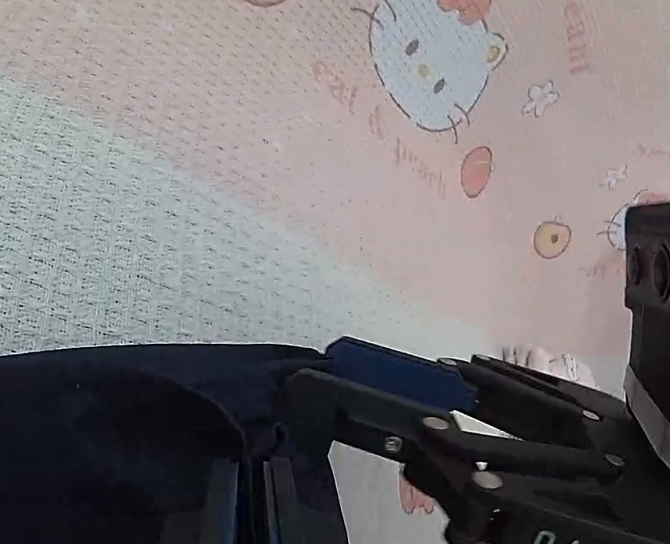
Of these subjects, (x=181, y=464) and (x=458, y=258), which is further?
(x=458, y=258)

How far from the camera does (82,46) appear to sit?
168 mm

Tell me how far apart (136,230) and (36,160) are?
45 mm

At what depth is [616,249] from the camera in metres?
0.663

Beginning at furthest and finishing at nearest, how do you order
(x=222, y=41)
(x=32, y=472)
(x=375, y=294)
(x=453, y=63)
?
(x=453, y=63), (x=375, y=294), (x=222, y=41), (x=32, y=472)

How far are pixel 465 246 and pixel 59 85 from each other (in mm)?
403

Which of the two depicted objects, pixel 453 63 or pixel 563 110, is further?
pixel 563 110

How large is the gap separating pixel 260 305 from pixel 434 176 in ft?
0.945

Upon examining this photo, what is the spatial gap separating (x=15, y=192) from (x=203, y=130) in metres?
0.100

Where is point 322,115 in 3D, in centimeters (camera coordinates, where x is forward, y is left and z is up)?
(30.4, 0.6, 10.0)

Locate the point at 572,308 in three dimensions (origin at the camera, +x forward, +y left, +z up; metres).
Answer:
(0.665, -0.351, -0.041)

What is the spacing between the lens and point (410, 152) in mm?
409

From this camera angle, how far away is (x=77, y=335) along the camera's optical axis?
13.6 centimetres

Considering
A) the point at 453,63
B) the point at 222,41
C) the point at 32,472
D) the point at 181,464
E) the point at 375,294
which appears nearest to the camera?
the point at 32,472

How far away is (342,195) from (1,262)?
0.699 ft

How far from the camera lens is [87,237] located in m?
0.150

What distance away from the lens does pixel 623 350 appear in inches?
24.89

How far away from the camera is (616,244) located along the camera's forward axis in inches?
26.02

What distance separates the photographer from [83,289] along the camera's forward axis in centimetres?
14.3

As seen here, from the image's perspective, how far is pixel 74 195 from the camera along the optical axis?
150 millimetres

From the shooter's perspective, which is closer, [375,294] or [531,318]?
[375,294]

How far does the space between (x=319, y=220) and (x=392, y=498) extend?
0.528 feet

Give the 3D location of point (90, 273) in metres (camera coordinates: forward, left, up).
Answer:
(0.147, 0.079, 0.001)
